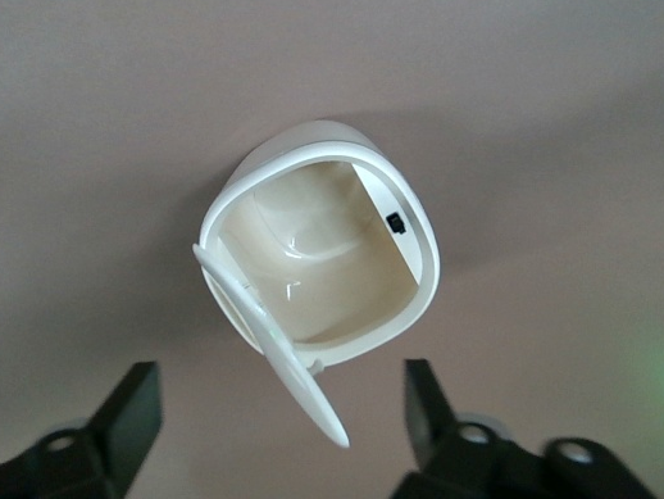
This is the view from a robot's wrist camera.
left or right the trash can at column 324, row 255: right
the trash can at column 324, row 255 distance to camera: 40.9 cm
